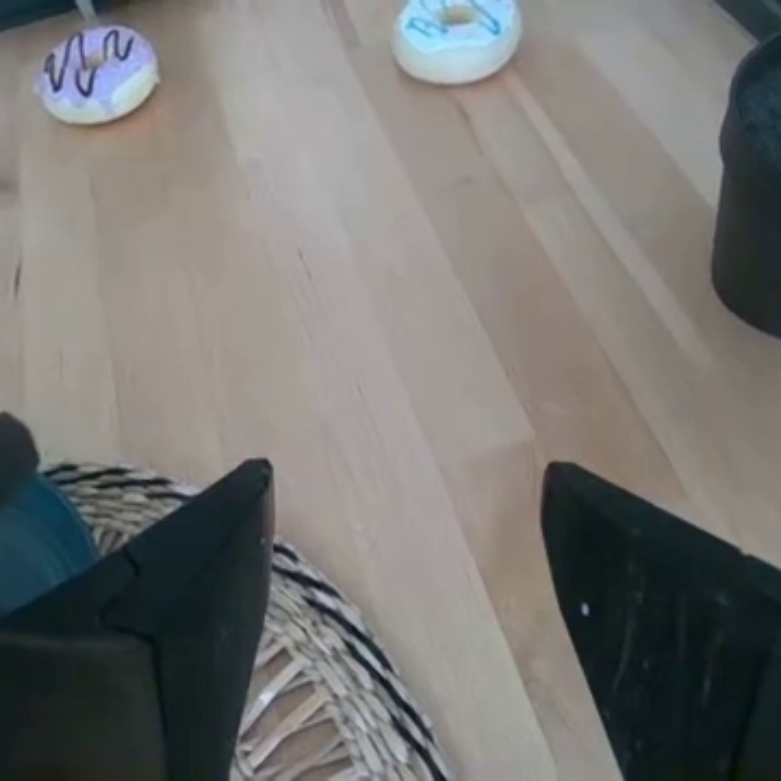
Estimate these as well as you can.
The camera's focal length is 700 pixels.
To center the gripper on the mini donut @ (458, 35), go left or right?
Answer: right
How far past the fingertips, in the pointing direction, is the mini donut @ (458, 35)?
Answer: about 15.7 inches
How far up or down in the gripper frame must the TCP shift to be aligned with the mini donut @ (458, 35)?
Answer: 4.4 inches up
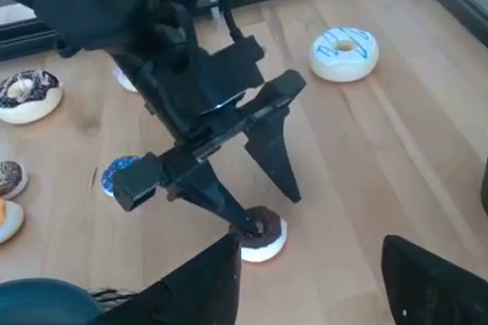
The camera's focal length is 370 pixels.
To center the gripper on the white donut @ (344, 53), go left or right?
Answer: right
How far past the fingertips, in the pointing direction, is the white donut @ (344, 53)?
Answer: about 14.8 inches
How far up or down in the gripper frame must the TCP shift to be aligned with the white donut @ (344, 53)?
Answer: 2.6 inches up
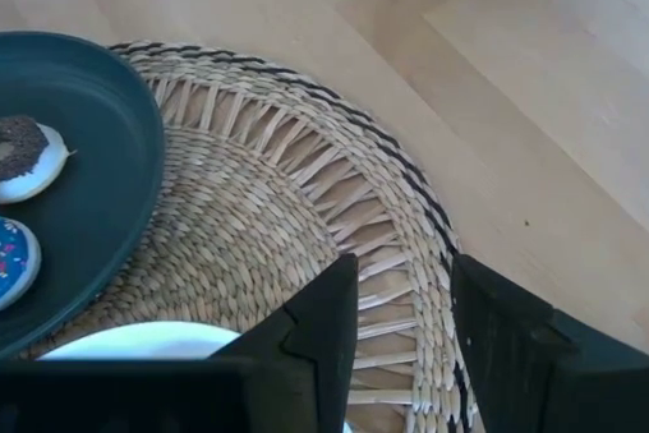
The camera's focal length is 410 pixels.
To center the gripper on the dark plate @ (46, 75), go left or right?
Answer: left
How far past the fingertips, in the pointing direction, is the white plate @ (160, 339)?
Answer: about 2.1 inches
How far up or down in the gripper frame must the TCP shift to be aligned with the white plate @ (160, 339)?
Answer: 2.5 inches down
